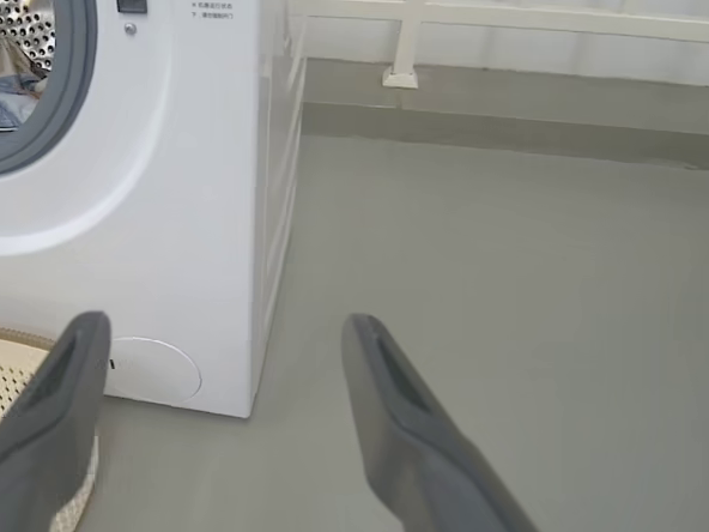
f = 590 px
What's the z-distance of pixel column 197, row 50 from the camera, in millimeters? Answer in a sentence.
Pixel column 197, row 50 is at a depth of 409 millimeters.
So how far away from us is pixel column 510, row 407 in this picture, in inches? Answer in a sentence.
Relative to the camera, pixel column 510, row 407 sits at a depth of 30.3 inches.
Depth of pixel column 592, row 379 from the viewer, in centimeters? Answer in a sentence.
The camera sees pixel column 592, row 379 at a depth of 82.7 centimeters.
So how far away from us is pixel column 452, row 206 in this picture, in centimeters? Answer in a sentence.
Along the camera's viewing axis, pixel column 452, row 206 is 113.3 centimeters out.
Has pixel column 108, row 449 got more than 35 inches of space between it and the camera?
no
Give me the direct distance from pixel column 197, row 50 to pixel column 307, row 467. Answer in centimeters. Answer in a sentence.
Measured in 3D, the distance from pixel column 197, row 50 to pixel column 307, row 467 is 45.2 centimeters.
